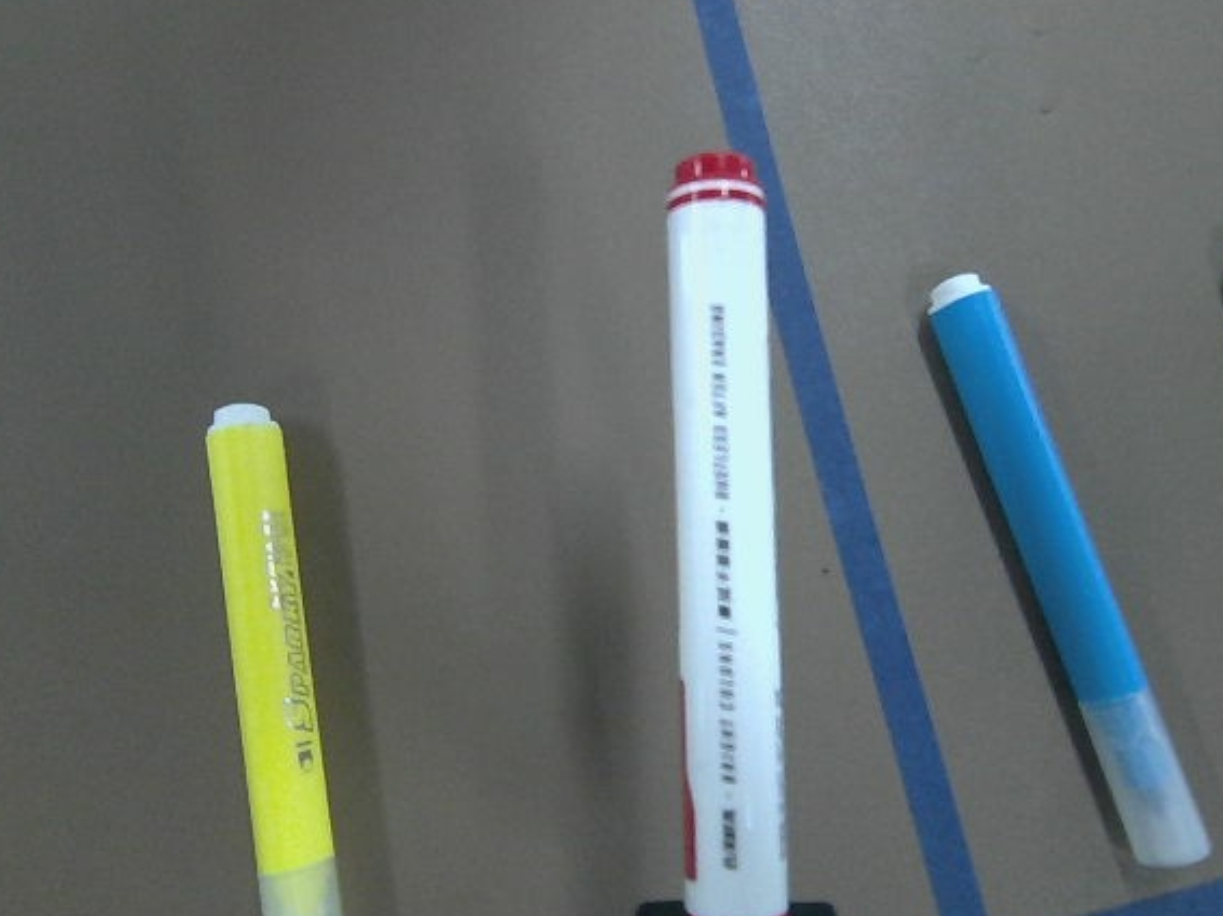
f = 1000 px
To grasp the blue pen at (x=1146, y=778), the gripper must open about 1.4cm.
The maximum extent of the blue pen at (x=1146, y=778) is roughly 13.2cm.
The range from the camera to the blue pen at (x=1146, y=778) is 20.8cm.
